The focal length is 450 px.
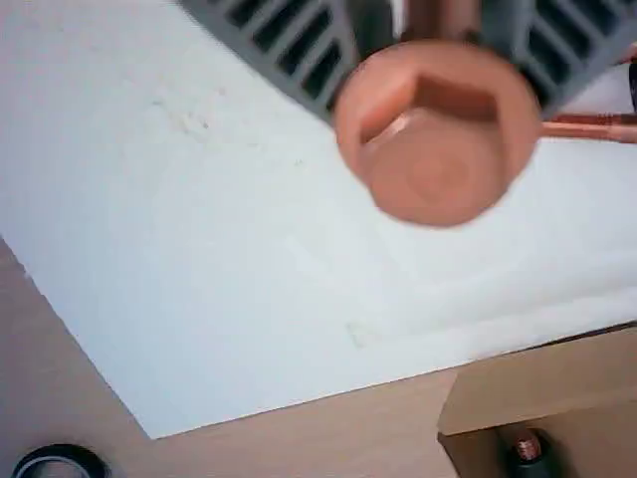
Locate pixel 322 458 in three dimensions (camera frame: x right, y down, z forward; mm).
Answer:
(3, 133, 274)

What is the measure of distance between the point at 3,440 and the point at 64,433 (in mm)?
32

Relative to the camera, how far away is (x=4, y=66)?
0.219 metres

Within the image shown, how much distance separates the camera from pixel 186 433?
10.99 inches

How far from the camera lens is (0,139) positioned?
23.5cm

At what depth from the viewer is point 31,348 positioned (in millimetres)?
277

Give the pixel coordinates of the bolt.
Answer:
[433,140]

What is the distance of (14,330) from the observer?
27.5cm

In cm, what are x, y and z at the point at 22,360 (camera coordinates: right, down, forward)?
(-18.1, 7.5, 27.6)

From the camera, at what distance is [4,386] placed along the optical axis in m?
0.269

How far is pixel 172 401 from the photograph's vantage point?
273 millimetres

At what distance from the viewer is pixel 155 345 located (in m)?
0.266
